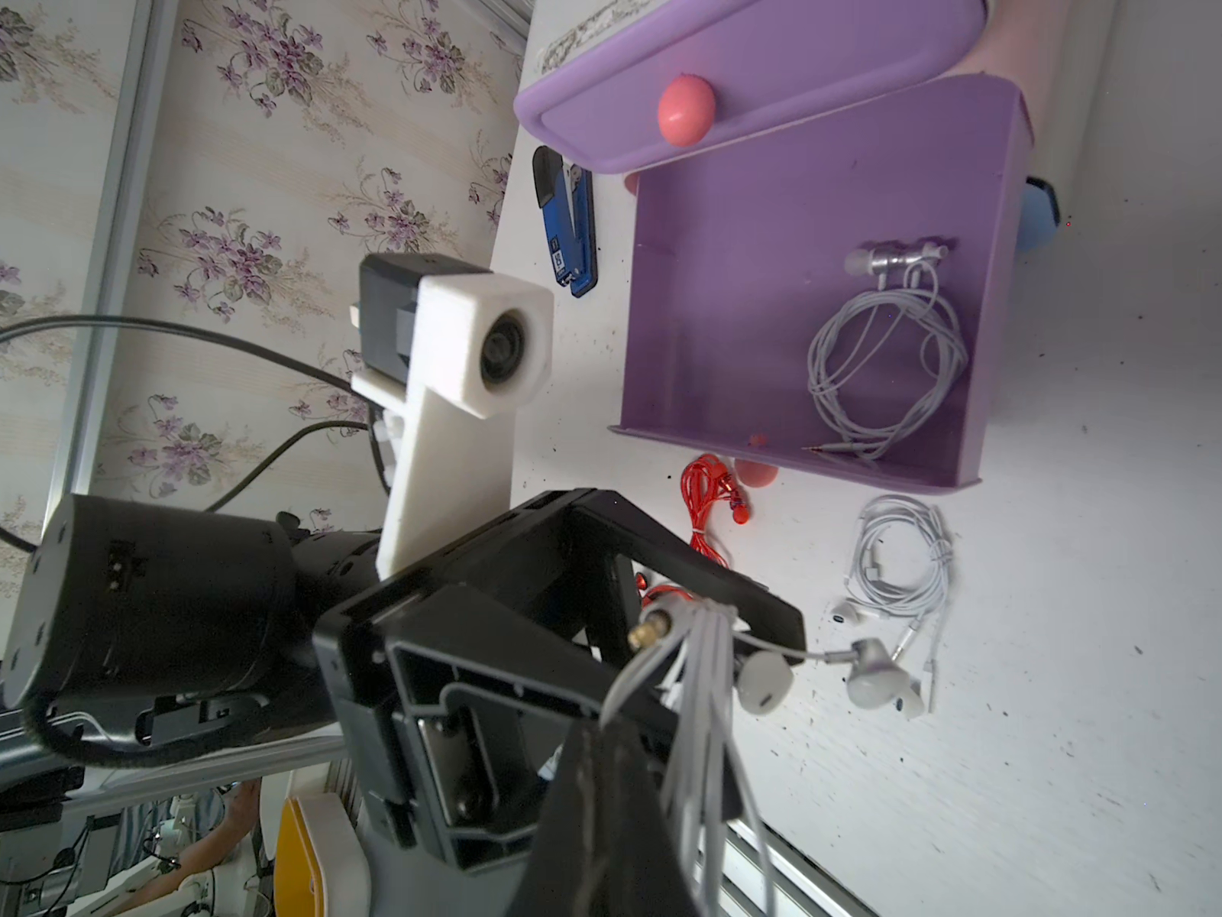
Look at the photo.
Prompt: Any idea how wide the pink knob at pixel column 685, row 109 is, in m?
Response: 0.023 m

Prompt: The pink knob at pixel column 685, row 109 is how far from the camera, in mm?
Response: Approximately 206 mm.

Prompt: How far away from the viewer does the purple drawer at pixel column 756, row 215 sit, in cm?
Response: Looks like 30.9 cm.

